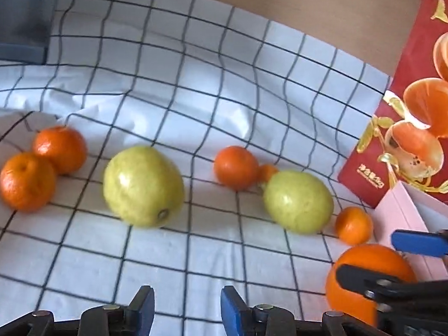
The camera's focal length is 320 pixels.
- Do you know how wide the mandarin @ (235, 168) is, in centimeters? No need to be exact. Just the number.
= 5
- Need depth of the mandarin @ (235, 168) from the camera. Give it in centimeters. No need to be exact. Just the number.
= 30
